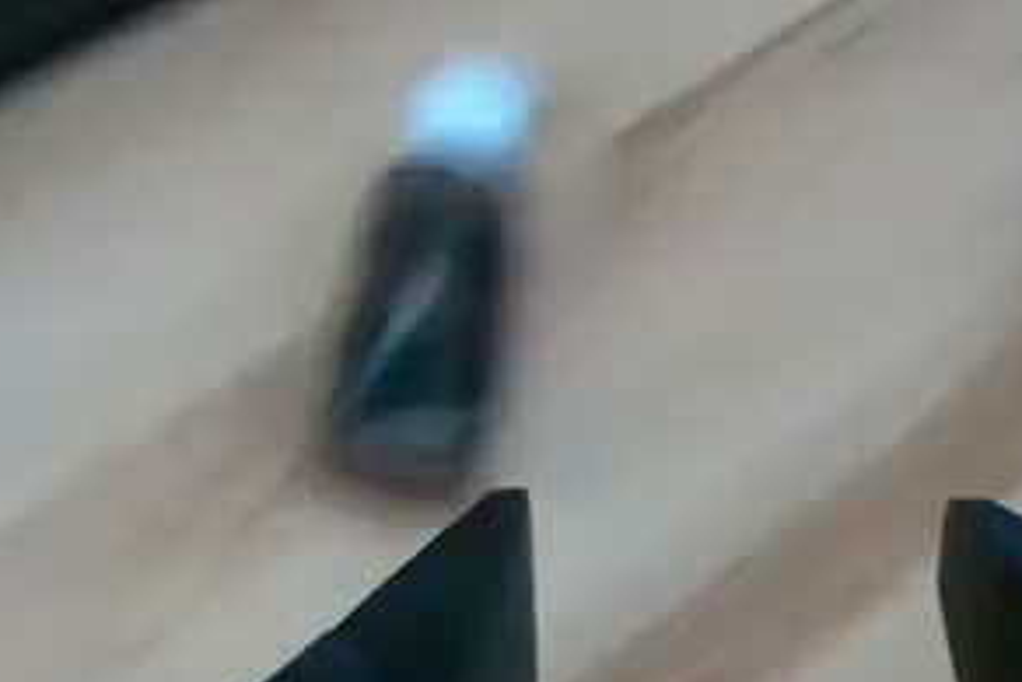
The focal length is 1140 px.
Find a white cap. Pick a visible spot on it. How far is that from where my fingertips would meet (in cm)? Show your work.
Where the fingertips would meet: at (780, 555), depth ≈ 11.0 cm
White cap: at (470, 113), depth ≈ 25.9 cm
Ahead = object depth - fingertip depth = 25.9 - 11.0 = 14.9 cm
Right of the fingertips ≈ -5.7 cm
Down from the fingertips ≈ -7.5 cm
Distance = √(ahead² + right² + down²) = √(14.9² + (-5.7)² + (-7.5)²) = 17.6 cm
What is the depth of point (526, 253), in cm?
27.9
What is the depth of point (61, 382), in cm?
25.7
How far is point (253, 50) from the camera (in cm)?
29.1
